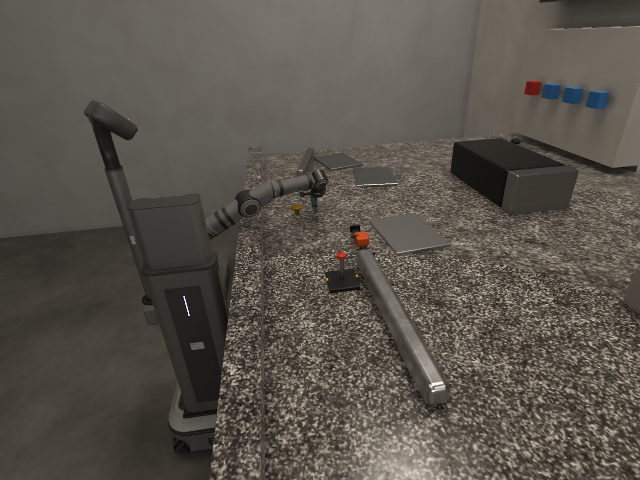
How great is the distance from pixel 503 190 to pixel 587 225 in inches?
13.53

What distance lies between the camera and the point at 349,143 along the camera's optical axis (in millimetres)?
3720

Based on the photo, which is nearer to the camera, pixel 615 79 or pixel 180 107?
pixel 615 79

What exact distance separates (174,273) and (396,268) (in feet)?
2.439

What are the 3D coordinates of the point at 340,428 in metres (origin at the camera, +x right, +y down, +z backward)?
(0.043, 0.394, -0.791)

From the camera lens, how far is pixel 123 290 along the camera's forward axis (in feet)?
9.175

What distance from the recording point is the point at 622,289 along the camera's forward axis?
1.153 m

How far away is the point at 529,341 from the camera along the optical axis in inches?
38.67

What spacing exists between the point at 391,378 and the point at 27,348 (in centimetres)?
242.0

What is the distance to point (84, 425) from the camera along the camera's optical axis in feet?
5.938

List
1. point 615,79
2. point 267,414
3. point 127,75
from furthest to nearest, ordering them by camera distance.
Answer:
point 127,75 → point 615,79 → point 267,414

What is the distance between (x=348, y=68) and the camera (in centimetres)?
340.0

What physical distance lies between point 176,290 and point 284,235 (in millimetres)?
493

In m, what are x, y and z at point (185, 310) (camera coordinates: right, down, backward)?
(-0.463, 0.242, -1.302)

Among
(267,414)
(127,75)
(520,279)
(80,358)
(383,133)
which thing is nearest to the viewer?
(267,414)

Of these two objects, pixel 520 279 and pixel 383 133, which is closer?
pixel 520 279

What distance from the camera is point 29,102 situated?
318.6cm

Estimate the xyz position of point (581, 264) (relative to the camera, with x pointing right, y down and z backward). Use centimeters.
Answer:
(88.5, 8.3, -128.2)

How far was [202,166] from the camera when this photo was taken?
11.908 ft

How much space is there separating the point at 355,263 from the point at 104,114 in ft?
2.977

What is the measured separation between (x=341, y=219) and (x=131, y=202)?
33.53 inches

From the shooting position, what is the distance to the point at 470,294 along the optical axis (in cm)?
116.7

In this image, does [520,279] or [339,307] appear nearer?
[339,307]
